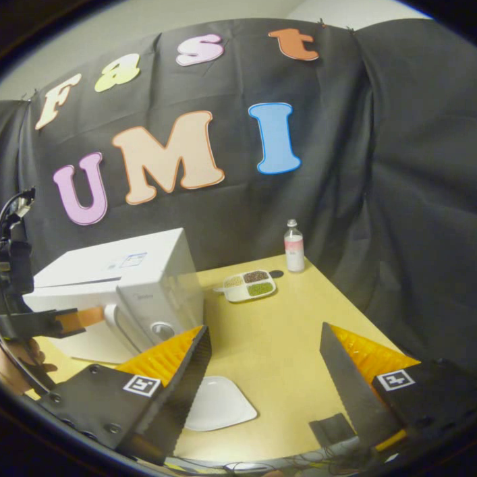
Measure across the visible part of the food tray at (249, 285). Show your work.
Physical size ≈ 16.2 cm
Edge pixels: (222, 291), (274, 281)
Apparent size = sqrt((274 - 222)^2 + (291 - 281)^2) = 53 px
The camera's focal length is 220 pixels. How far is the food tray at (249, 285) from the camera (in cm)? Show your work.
Distance from the camera = focal length * physical size / apparent size = 220 * 16.2 / 53 = 67.2 cm
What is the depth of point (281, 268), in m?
0.745
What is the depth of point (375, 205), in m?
0.783
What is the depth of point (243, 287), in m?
0.643
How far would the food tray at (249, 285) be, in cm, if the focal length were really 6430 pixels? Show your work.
Distance from the camera = focal length * physical size / apparent size = 6430 * 16.2 / 53 = 1965.4 cm
